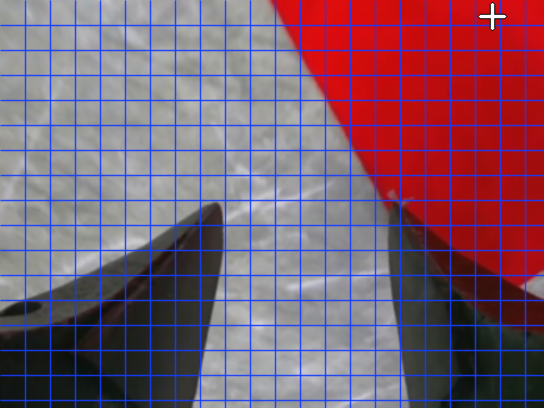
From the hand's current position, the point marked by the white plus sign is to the right.
